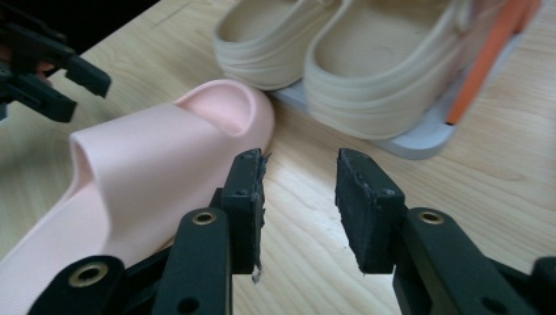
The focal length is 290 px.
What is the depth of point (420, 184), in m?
0.187
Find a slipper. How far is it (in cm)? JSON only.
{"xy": [154, 158], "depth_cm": 17.1}
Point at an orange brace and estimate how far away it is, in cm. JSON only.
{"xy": [510, 16], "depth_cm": 15.6}
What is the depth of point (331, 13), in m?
0.237
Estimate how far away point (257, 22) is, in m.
0.261
